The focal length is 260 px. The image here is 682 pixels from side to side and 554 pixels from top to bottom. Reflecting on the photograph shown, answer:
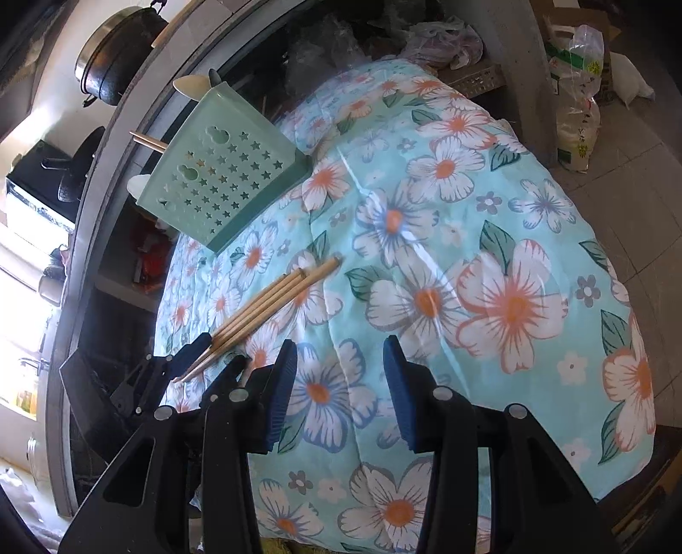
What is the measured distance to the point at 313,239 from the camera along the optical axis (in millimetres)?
212

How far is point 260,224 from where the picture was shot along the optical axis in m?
0.263

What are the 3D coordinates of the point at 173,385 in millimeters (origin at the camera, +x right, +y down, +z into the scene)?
(-211, 132, 268)

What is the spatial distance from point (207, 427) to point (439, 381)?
11.0 cm

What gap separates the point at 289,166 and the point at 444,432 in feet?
0.870

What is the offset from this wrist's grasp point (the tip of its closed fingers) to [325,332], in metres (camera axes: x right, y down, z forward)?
(-0.010, -0.004, 0.039)

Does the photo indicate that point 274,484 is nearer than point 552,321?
No

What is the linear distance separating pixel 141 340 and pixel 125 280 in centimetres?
64.2

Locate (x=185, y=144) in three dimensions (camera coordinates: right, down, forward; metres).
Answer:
(-0.157, -0.141, 0.209)

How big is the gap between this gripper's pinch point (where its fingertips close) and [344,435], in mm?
52

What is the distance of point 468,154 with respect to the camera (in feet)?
0.538

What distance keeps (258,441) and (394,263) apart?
0.426ft

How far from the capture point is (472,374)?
11.4 centimetres

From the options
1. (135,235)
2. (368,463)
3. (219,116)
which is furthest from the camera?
(135,235)

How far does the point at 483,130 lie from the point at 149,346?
4.659 ft

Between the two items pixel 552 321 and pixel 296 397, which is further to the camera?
pixel 296 397

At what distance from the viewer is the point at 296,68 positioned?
44.1 centimetres

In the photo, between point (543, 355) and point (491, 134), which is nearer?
point (543, 355)

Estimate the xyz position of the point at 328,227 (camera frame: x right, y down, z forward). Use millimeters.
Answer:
(-7, -43, 208)

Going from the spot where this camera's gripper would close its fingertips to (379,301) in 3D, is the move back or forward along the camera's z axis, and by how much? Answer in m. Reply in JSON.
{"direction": "forward", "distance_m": 0.030}

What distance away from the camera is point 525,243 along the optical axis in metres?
0.122

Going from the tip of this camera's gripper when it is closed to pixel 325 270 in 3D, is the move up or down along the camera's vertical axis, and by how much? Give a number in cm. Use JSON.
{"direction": "up", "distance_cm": 4.4}

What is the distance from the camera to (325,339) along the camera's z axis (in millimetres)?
166

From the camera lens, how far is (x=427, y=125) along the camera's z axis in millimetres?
199

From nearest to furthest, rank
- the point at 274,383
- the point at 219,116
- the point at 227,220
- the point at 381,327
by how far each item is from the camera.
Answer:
the point at 274,383 → the point at 381,327 → the point at 219,116 → the point at 227,220

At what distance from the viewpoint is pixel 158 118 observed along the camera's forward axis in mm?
333

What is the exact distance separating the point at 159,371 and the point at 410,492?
222mm
